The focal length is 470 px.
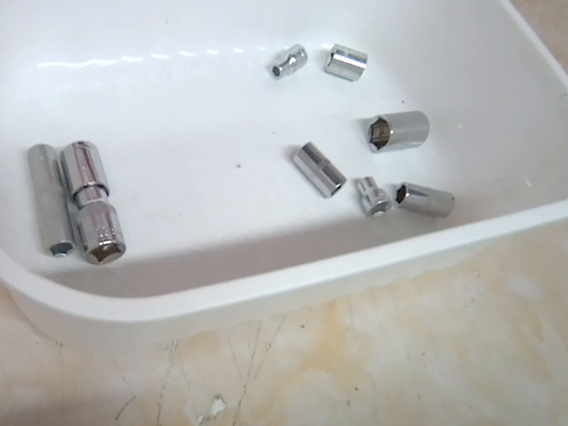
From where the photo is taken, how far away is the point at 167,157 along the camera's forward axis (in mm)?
217

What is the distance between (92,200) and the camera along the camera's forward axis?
6.93 inches

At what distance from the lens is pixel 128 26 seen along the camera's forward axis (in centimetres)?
22.4

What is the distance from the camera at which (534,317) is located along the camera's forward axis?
0.259 metres

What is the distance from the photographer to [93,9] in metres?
0.209

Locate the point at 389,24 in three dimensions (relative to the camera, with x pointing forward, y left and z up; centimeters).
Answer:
(29.0, -5.1, 9.2)

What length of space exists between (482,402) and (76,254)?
0.182 metres

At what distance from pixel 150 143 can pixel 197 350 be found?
0.095 meters

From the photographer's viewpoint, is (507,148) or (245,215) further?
(507,148)

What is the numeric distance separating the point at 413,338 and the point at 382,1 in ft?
0.545

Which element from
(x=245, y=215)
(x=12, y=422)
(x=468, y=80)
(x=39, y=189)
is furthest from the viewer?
(x=468, y=80)

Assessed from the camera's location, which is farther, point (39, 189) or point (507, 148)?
point (507, 148)

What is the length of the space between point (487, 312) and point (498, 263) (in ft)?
0.101

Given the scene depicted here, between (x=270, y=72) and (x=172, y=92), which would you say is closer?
(x=172, y=92)

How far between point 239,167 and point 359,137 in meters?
0.074

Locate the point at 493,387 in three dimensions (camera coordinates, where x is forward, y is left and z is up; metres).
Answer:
(0.226, -0.088, -0.073)

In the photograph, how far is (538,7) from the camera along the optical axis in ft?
1.427

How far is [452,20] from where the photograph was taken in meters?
0.272

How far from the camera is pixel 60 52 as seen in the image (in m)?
0.211

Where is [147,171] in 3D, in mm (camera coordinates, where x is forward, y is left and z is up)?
(209, 63, 18)

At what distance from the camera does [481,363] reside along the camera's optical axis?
0.757 ft

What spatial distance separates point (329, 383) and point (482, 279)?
4.14 inches

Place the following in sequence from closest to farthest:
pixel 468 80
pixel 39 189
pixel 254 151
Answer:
pixel 39 189, pixel 254 151, pixel 468 80
